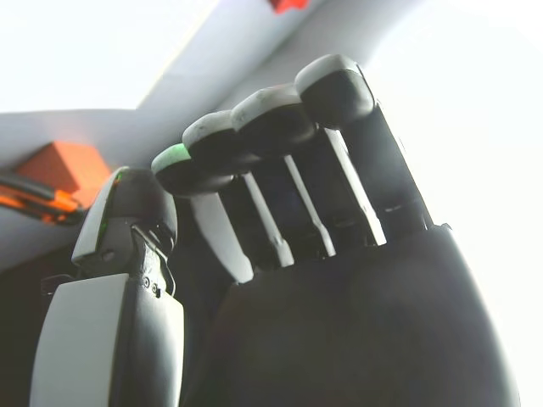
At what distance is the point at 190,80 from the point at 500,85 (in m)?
0.370

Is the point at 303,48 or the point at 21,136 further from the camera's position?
the point at 303,48

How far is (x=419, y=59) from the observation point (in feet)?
1.103

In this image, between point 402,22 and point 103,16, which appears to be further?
point 402,22

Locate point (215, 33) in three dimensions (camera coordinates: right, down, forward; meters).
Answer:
(-0.081, -0.197, 0.300)

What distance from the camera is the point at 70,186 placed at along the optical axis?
31.3cm

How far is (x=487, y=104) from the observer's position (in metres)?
0.331

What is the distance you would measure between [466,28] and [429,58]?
0.044m

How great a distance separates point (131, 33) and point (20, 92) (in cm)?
9.8

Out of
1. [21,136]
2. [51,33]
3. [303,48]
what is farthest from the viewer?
[303,48]

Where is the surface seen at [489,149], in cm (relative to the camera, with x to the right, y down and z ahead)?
(25.5, -8.5, 35.4)

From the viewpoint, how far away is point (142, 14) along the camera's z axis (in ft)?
0.718

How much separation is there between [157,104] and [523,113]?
0.446 meters

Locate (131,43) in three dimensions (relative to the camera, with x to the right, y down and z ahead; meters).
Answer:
(-0.137, -0.149, 0.239)

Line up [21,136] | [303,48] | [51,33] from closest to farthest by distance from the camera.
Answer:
[51,33]
[21,136]
[303,48]

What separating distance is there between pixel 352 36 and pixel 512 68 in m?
0.186

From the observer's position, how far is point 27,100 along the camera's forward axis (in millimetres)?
222

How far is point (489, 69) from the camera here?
314 mm

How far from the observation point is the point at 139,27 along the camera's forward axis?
0.229 m

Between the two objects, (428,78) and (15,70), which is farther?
(428,78)

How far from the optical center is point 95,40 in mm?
213

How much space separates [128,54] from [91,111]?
0.081 m

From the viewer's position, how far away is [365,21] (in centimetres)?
33.5
